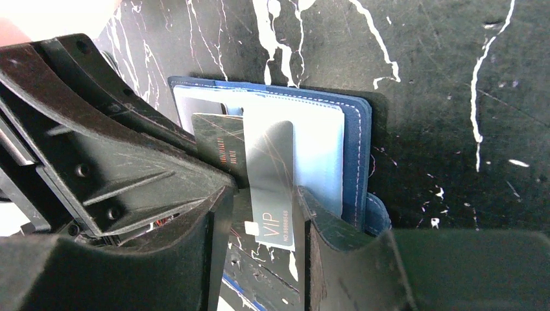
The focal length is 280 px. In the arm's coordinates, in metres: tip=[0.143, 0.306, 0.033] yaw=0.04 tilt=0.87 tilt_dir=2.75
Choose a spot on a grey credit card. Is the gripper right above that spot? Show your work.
Grey credit card: pixel (272, 175)
Where the gripper would land: (271, 185)
Gap right in the image ≈ -0.001 m
Gap up in the image ≈ 0.006 m
Image right, in the arm's axes = (cos(yaw), sin(yaw)) = (cos(0.04), sin(0.04)) = (0.999, 0.040)
Image up, in the arm's axes = (-sin(yaw), cos(yaw)) = (-0.040, 0.999)
Move = gap right · image right + gap up · image up = -0.001 · (0.999, 0.040) + 0.006 · (-0.040, 0.999) = (-0.001, 0.006) m
Target = tip + move = (0.143, 0.306) + (-0.001, 0.006) = (0.142, 0.312) m
Distance to move = √((-0.001)² + 0.006²) = 0.006 m
Lined up (within 0.02 m)? 0.006 < 0.02, so yes
